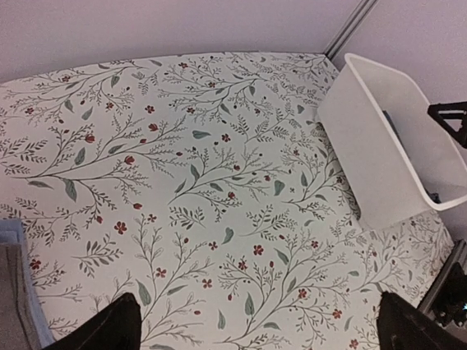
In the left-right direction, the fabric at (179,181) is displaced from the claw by 118 mm to the left.
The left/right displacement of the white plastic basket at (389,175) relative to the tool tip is 215 mm to the right.
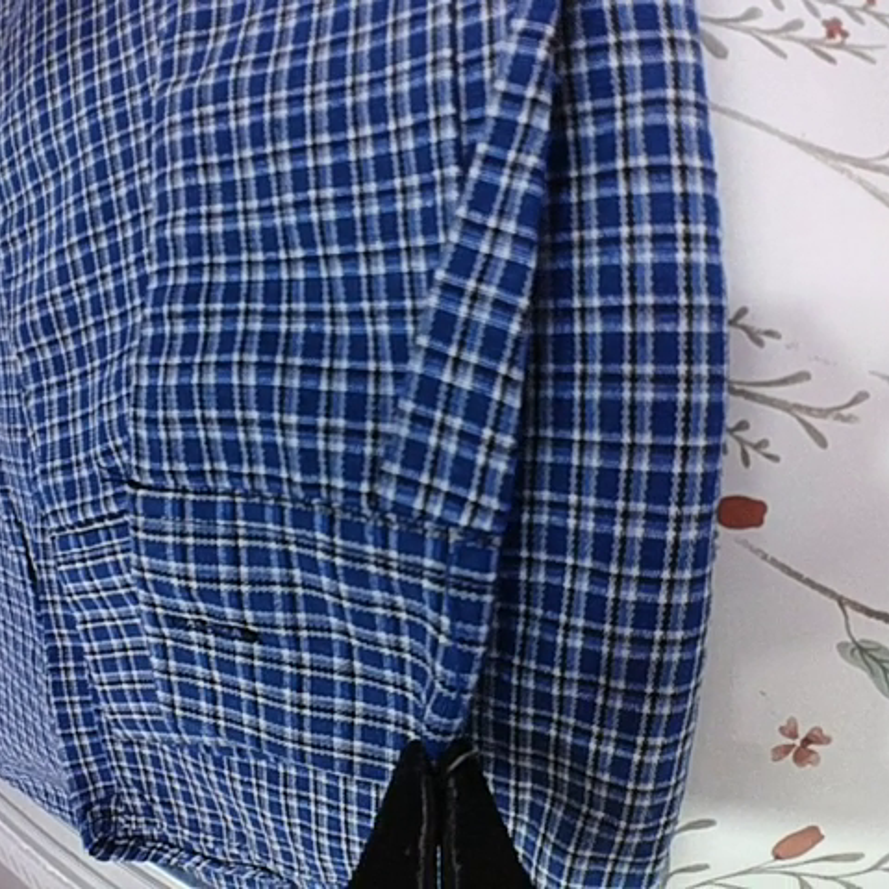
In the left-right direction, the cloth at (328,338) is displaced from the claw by 16 mm to the left.
